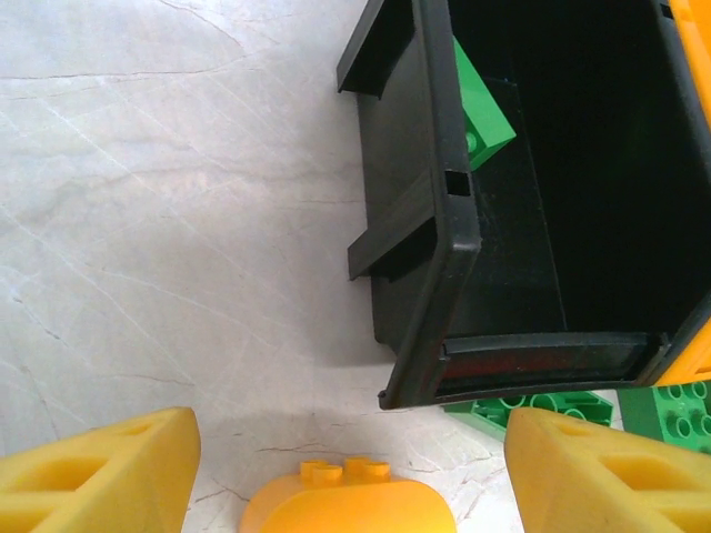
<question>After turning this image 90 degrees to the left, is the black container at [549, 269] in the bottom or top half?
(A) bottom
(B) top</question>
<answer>(B)</answer>
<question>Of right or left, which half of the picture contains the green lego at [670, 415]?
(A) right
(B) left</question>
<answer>(A)</answer>
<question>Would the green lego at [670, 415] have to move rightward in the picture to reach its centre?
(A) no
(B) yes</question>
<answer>(A)</answer>
